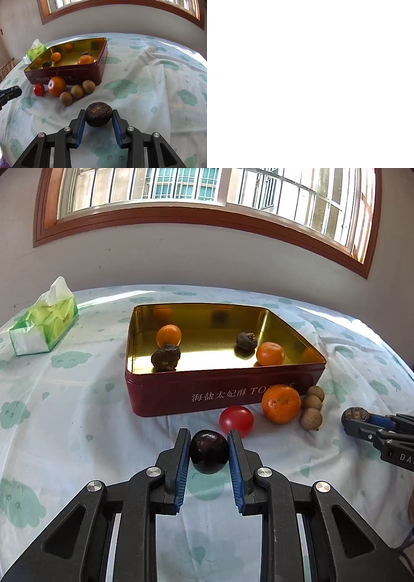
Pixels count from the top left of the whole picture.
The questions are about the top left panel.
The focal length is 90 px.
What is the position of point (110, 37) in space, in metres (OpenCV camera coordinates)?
(0.038, -0.254, 0.434)

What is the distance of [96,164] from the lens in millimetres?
76

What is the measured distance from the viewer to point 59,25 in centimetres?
63.3

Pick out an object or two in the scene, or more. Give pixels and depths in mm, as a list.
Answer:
- cloud-patterned tablecloth (149, 92): 149 mm

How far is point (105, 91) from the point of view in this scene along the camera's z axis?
160mm

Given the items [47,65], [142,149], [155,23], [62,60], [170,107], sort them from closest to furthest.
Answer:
[142,149] < [170,107] < [47,65] < [62,60] < [155,23]

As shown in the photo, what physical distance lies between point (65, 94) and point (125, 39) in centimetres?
39.5

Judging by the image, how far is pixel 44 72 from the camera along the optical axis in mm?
170

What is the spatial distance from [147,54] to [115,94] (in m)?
0.176

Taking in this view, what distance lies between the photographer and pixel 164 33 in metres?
0.457

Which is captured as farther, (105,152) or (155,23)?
(155,23)

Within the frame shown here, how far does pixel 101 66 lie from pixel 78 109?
0.097 m

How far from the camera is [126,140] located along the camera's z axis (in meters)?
0.064

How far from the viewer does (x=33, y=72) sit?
17.6cm

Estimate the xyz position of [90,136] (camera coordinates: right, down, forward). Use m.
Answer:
(-0.018, 0.072, 0.107)

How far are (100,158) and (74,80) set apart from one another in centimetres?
14.8

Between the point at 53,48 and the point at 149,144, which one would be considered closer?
the point at 149,144

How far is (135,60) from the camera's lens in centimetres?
21.3
